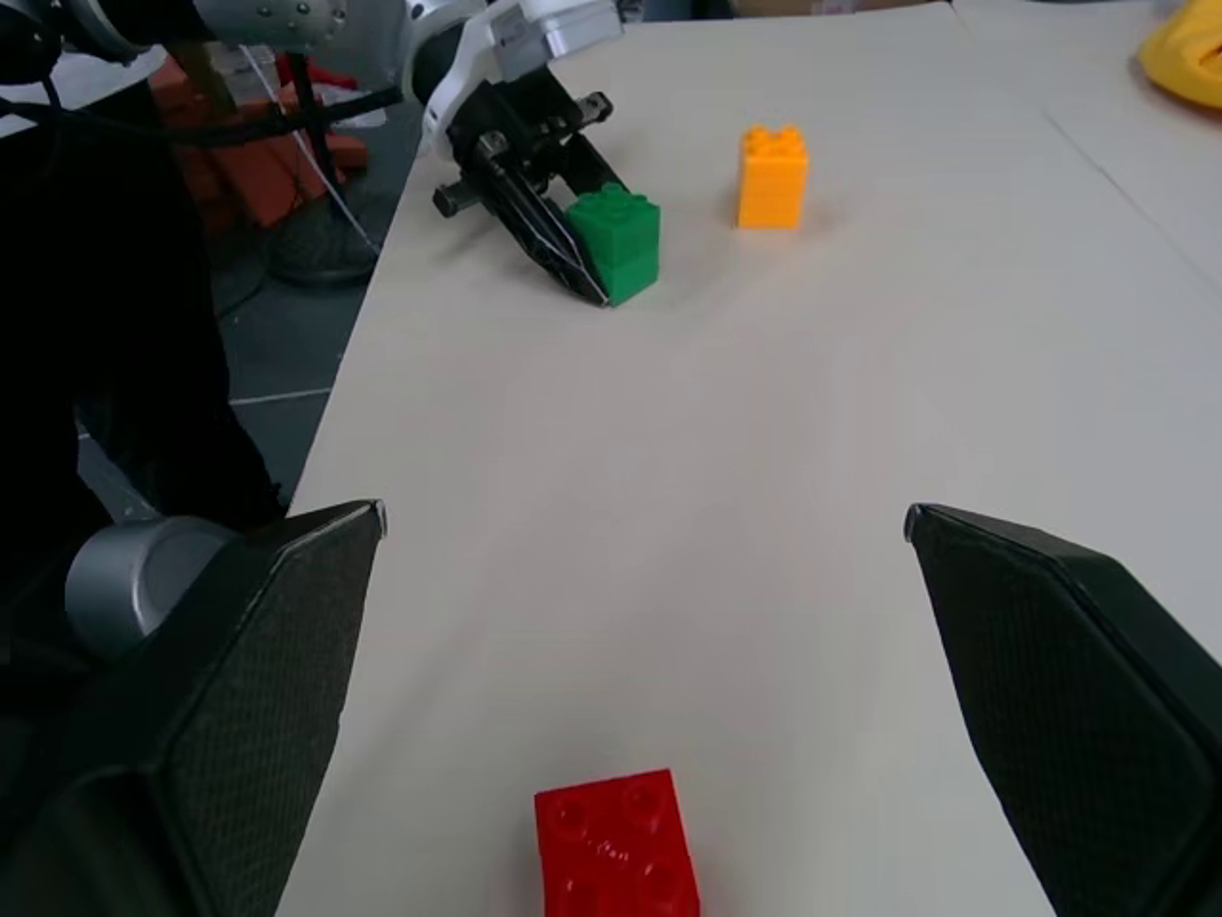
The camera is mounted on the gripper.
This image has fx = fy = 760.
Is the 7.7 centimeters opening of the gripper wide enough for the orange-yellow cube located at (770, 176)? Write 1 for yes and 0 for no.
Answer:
1
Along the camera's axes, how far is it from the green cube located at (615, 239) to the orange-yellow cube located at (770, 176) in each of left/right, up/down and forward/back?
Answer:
Right by 7.4 centimeters / up by 4.2 centimeters / forward by 3.8 centimeters.
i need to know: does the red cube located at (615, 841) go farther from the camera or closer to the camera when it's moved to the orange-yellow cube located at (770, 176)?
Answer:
Farther.
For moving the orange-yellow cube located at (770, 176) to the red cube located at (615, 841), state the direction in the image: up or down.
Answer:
Down.
